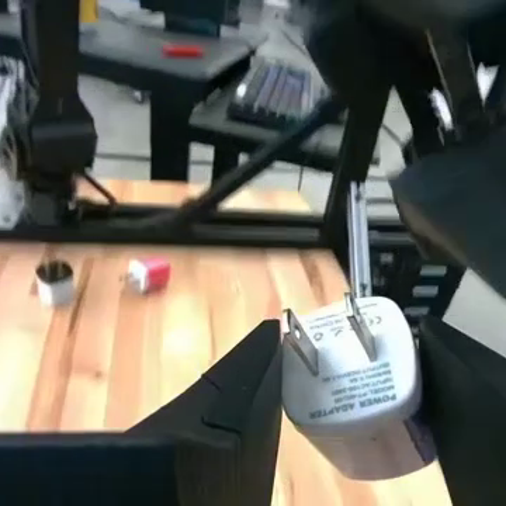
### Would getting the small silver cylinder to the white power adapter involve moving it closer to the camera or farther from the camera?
Closer

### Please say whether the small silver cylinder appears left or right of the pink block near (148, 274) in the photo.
Left

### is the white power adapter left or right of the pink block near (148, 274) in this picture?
Right

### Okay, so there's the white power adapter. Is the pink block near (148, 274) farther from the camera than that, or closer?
Farther

